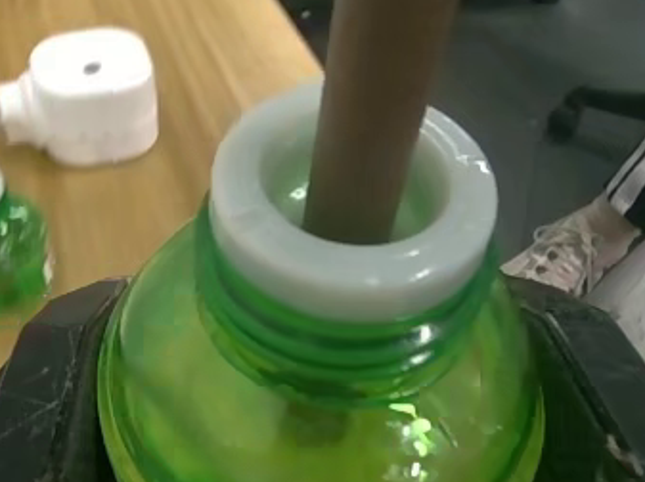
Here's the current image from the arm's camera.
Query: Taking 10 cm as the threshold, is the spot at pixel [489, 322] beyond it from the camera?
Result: No
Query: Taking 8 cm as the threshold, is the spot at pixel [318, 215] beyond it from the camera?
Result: No
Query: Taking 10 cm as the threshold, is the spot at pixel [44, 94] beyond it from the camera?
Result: Yes
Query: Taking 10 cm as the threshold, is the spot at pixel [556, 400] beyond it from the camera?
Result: No
